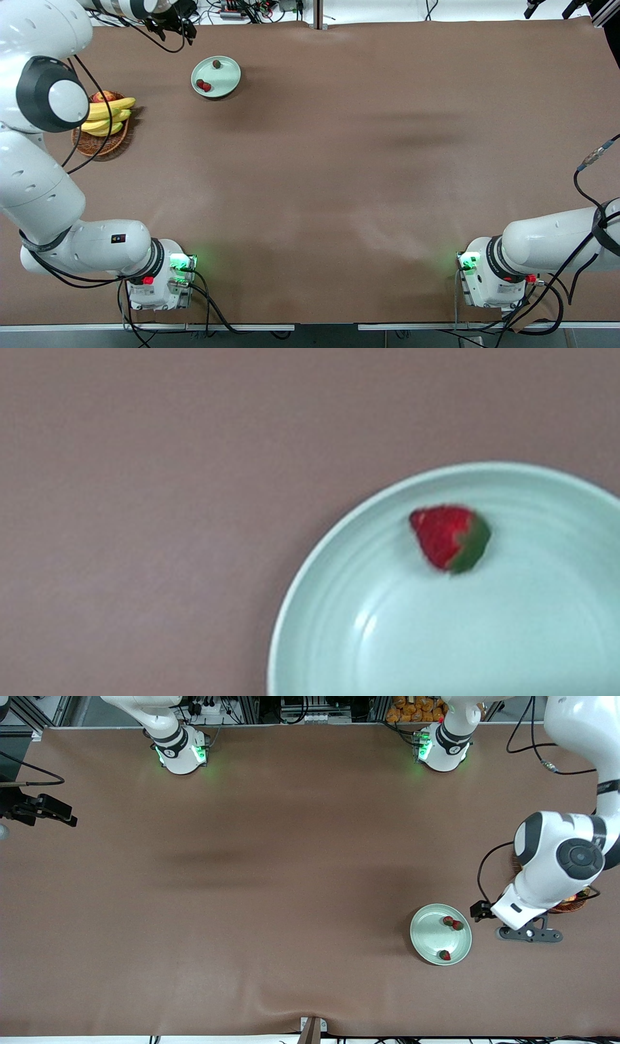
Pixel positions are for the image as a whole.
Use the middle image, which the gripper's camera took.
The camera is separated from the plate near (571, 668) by thirty-five centimetres.
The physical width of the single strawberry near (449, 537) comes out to three centimetres.
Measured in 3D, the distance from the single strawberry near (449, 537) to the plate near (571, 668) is nine centimetres.
